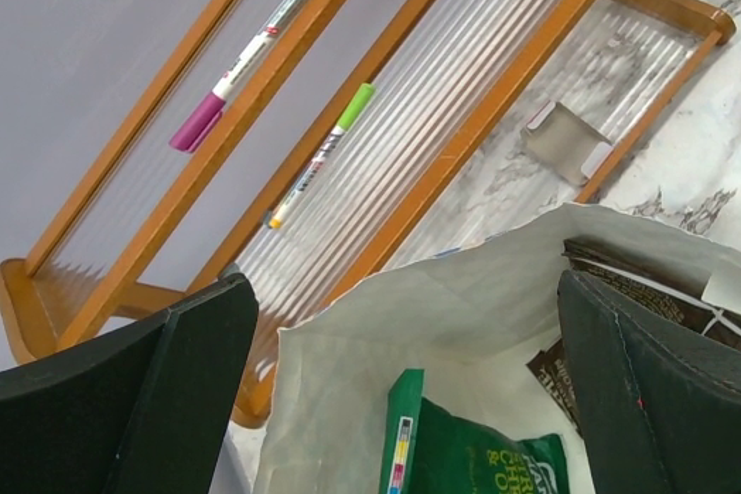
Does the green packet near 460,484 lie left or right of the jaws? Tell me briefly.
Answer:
I'm going with right.
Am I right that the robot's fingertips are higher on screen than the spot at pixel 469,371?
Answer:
Yes.
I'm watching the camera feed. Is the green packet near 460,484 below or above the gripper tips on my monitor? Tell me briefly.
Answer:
In the camera image, the green packet near 460,484 is below the gripper tips.
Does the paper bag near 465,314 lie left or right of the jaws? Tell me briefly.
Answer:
I'm going with right.
